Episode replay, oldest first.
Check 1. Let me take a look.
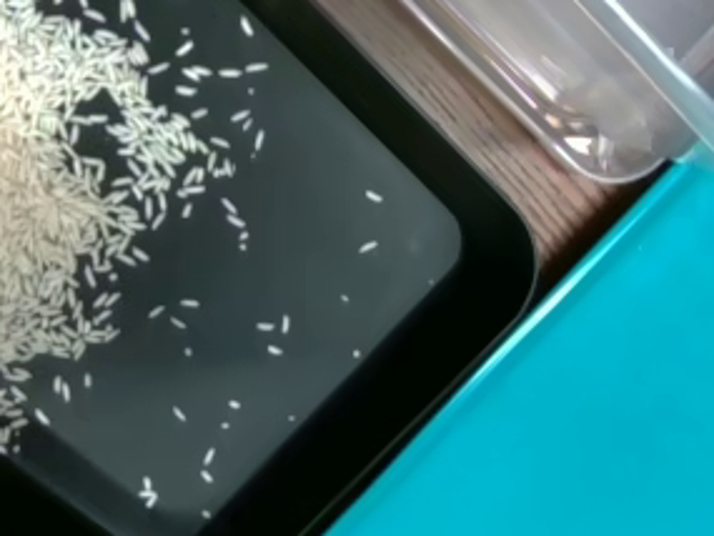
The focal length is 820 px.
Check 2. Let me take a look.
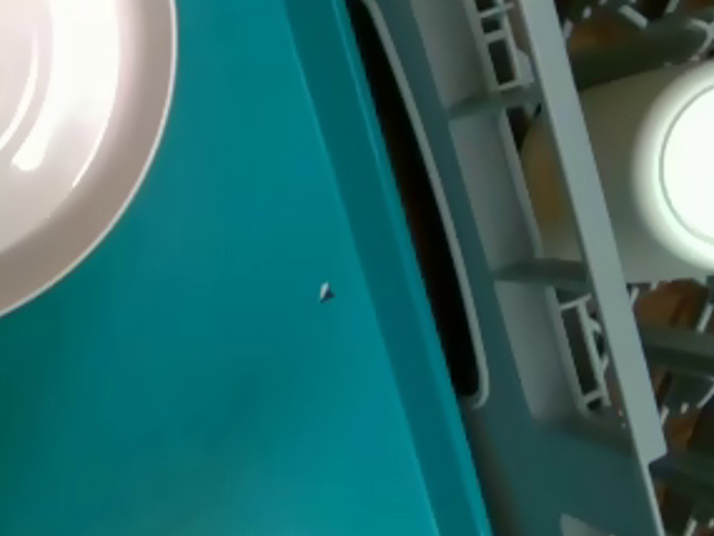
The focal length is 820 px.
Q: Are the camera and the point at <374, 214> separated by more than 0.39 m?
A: no
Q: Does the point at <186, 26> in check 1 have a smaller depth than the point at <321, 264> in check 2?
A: yes
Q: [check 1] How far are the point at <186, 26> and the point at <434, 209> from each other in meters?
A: 0.099
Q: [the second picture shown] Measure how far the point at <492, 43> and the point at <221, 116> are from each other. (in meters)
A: 0.095
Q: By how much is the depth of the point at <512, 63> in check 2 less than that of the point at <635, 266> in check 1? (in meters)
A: 0.073
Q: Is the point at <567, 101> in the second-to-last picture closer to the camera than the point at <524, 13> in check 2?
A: no
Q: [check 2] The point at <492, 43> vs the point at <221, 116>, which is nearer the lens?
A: point at <492, 43>
